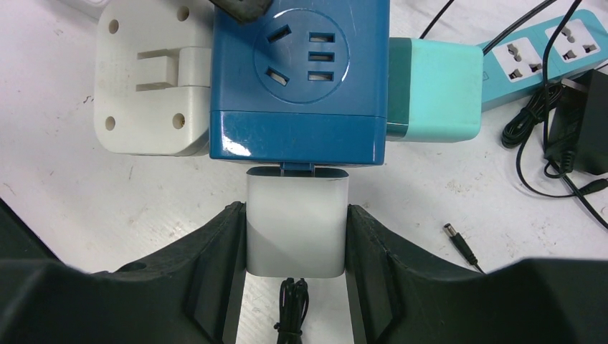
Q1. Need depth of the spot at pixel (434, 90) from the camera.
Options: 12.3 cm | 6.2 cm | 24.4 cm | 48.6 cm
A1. 12.3 cm

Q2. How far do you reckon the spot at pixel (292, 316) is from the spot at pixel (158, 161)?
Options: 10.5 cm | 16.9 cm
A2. 16.9 cm

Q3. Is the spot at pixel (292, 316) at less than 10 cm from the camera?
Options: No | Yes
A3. No

